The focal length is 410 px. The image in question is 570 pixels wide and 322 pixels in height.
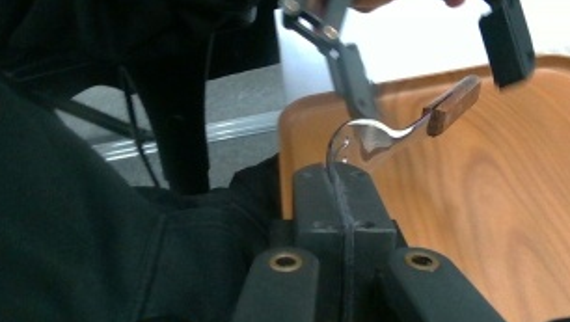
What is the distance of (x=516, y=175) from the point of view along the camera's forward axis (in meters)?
0.277

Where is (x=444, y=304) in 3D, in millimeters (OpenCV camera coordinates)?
(24, 22, 60)

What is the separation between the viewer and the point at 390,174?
0.301 m

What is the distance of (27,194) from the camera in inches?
9.09

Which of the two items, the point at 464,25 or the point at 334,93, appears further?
the point at 464,25

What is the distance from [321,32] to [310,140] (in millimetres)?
158

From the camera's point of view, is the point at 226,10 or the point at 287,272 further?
the point at 226,10

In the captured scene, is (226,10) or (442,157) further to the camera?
(226,10)

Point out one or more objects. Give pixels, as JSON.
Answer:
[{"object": "spoon", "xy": [418, 123]}]

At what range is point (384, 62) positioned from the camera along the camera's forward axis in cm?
41.1

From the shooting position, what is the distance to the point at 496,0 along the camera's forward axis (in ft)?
0.661

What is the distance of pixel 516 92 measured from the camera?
1.110 feet

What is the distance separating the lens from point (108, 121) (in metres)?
1.466

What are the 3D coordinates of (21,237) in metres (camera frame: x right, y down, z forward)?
(-0.141, 0.041, 0.217)

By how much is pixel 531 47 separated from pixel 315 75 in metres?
0.230

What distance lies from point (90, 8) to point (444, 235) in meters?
0.323

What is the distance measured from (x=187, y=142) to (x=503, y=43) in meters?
0.438

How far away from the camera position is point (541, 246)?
0.237m
